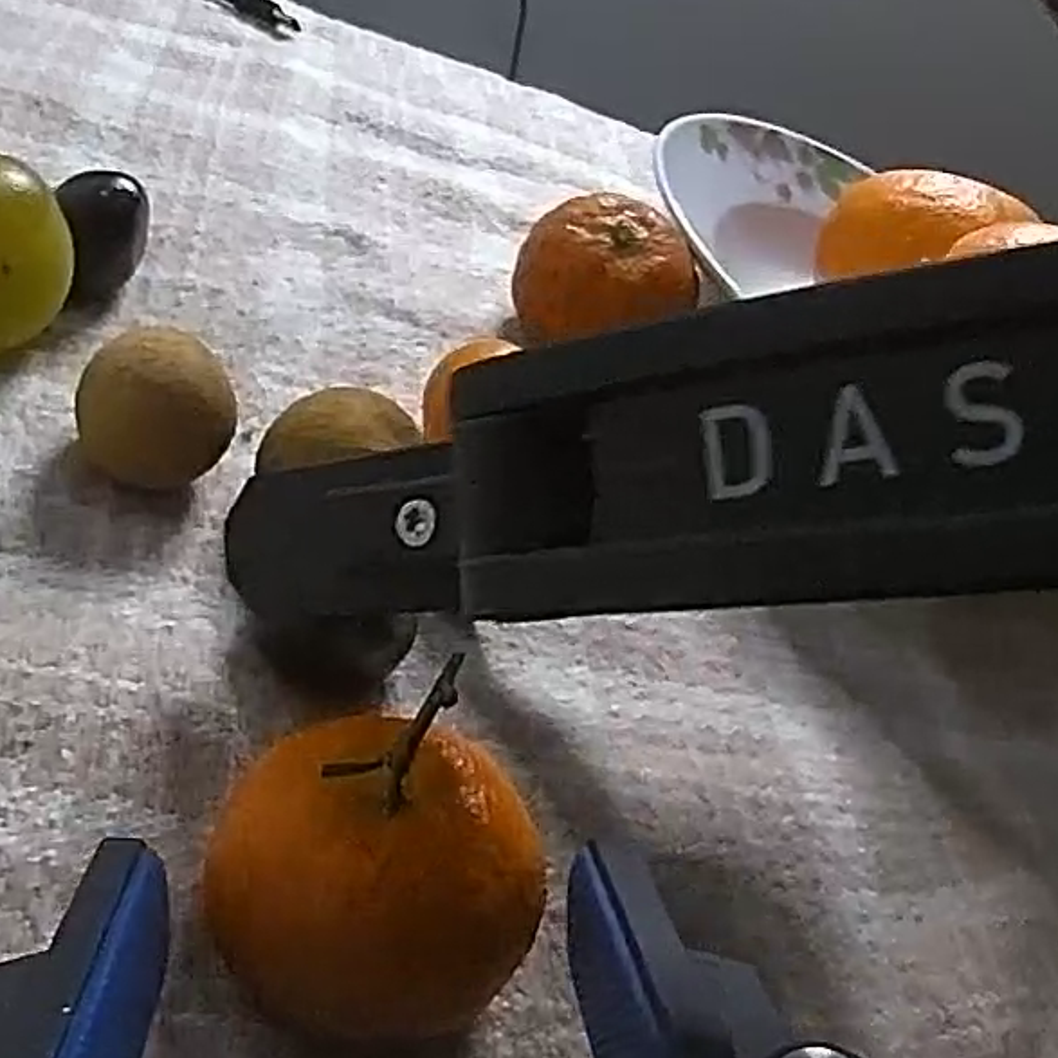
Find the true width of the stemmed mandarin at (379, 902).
~3.8 cm

